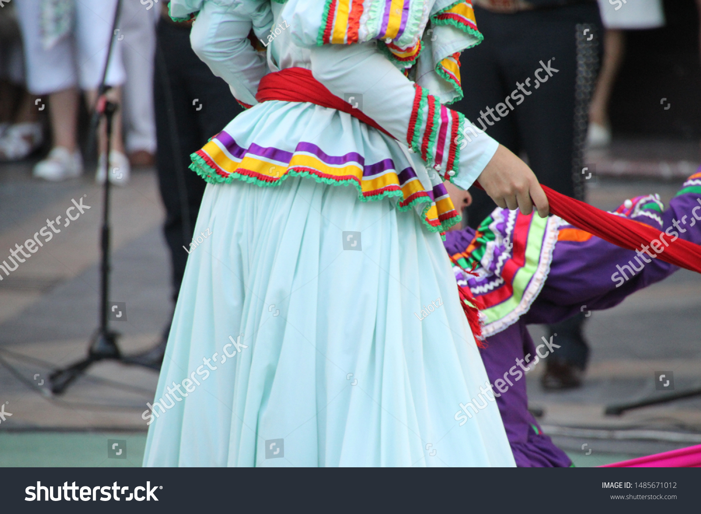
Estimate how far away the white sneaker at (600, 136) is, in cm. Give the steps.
Edge pixels: (594, 122), (594, 147)
True size across the line of sight ~ 19.2 cm
Size in the image = 147 - 122 = 25 px
Focal length ~ 1770 px
Distance = focal length * true size / size in the image = 1770 * 19.2 / 25 = 1359.4 cm
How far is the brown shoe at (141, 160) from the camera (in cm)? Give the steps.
Edge pixels: (128, 158), (154, 156)
True size across the line of sight ~ 19.1 cm
Size in the image = sqrt((154 - 128)**2 + (158 - 156)**2) = 26 px
Distance = focal length * true size / size in the image = 1770 * 19.1 / 26 = 1300.3 cm
